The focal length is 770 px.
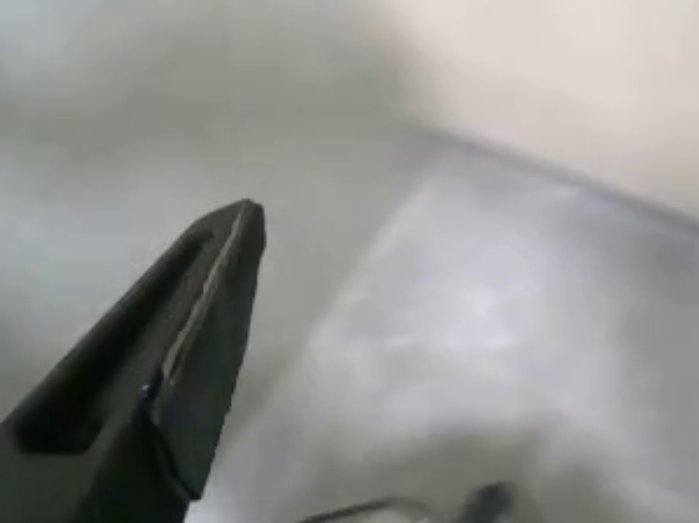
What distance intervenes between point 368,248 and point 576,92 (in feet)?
1.33

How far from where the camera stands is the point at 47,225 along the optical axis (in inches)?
27.60

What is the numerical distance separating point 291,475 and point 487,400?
0.25 m

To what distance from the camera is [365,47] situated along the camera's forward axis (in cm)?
80.5

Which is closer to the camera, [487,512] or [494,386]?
[487,512]

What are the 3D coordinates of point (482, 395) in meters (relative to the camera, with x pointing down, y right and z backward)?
(0.150, 0.149, -0.839)

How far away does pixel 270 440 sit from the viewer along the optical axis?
95.6cm

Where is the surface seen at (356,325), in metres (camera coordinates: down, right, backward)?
(0.079, 0.013, -0.957)

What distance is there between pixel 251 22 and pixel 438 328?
0.40m

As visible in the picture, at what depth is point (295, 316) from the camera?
3.049 ft

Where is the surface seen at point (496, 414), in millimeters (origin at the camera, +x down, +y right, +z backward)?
(168, 161, -822)

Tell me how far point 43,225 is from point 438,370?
42.7 cm

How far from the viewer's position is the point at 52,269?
2.369ft

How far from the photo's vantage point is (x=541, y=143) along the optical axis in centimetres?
73.1

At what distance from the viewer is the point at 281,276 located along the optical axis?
892mm

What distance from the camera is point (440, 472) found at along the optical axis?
2.718 feet

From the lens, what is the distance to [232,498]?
0.95 meters

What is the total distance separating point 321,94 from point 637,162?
345mm

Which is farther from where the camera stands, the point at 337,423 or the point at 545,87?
the point at 337,423

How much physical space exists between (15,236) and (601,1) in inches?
19.92
